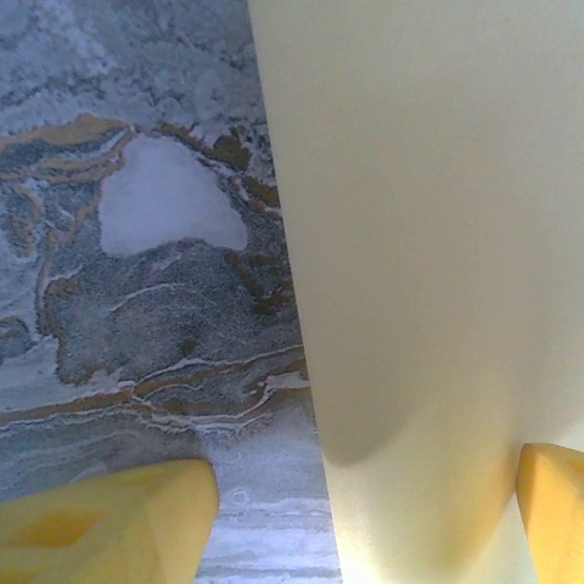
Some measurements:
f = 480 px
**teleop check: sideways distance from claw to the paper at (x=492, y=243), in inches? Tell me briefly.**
Should be 0.9 inches right.

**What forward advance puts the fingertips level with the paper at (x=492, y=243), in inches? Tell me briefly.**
Around 0.5 inches forward.

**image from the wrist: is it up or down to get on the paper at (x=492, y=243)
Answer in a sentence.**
The answer is up.

